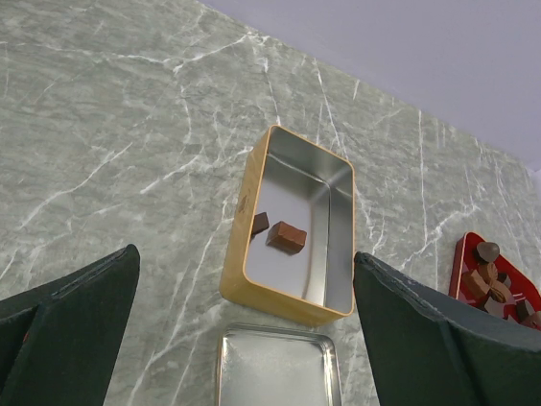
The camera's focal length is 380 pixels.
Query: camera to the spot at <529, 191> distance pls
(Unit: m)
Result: 0.795 m.
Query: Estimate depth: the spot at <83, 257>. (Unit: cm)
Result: 29.6 cm.
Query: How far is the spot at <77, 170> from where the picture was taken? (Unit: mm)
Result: 329 mm.
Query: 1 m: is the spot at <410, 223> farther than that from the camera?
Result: No.
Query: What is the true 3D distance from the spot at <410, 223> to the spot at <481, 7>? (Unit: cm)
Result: 33.8 cm.
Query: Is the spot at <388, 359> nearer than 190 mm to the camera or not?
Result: Yes.
